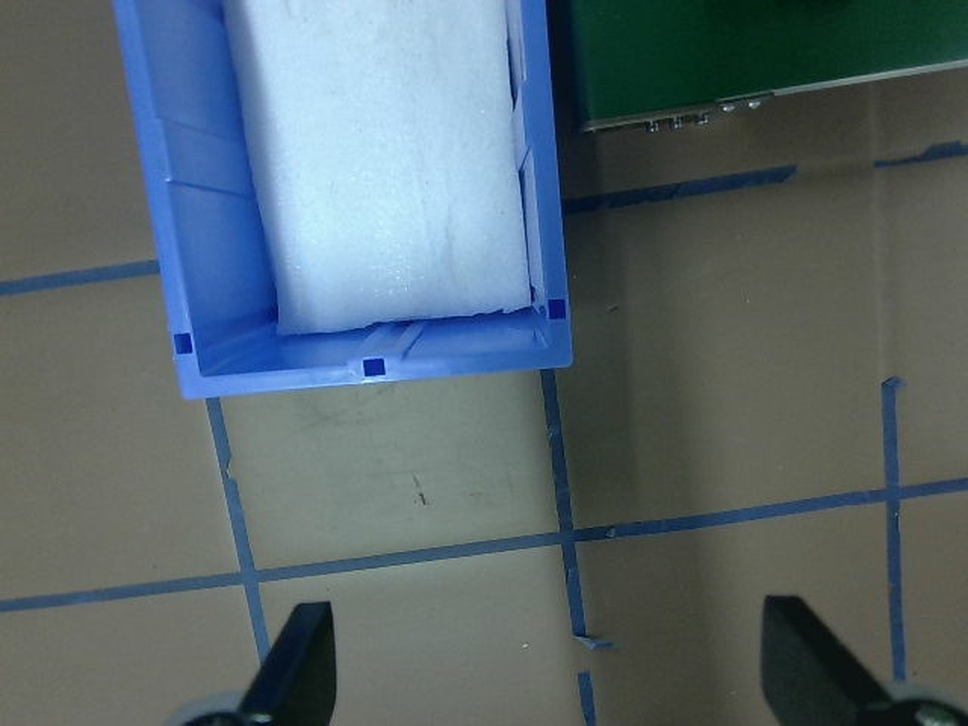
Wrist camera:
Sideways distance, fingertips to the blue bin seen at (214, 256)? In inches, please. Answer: Left by 6.5 in
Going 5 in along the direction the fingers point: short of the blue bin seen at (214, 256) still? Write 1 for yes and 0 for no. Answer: 1
